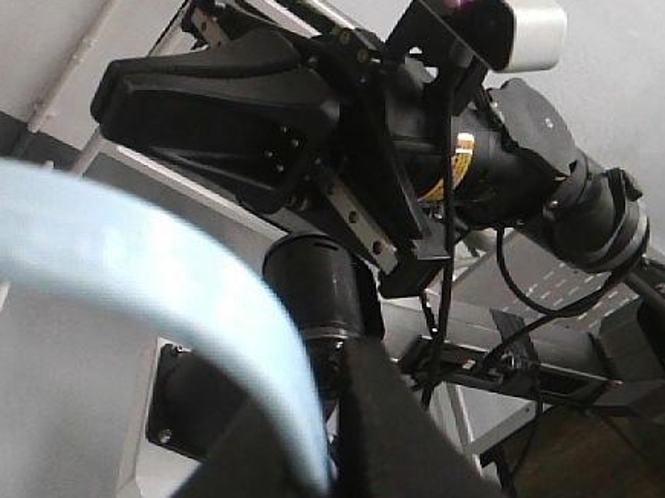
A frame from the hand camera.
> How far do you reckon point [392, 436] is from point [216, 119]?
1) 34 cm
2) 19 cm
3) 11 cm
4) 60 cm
2
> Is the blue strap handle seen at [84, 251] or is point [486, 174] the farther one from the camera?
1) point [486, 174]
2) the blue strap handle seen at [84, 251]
1
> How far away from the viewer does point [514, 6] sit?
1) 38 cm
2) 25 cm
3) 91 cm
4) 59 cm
2
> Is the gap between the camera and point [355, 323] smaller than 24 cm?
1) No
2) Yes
1
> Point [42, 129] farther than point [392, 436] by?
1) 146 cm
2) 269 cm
1
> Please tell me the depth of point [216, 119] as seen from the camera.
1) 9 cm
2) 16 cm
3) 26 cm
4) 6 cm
3
